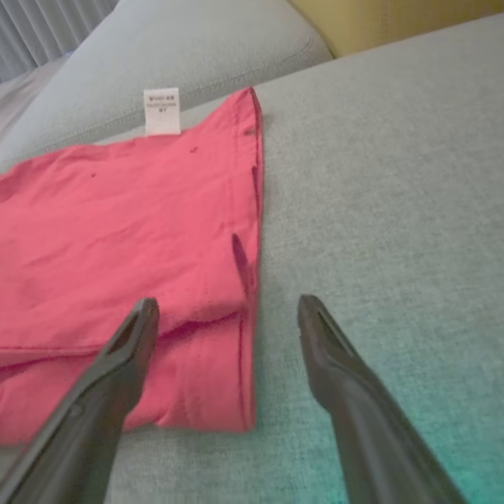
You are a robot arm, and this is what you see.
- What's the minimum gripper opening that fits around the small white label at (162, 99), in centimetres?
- Around 2.5 centimetres.
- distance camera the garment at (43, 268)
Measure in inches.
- Around 7.4 inches.
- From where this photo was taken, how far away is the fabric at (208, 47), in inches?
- Around 19.5 inches.
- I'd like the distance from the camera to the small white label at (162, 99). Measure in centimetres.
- Around 24.8 centimetres.
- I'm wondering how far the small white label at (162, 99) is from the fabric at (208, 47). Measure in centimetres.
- Around 32.4 centimetres.
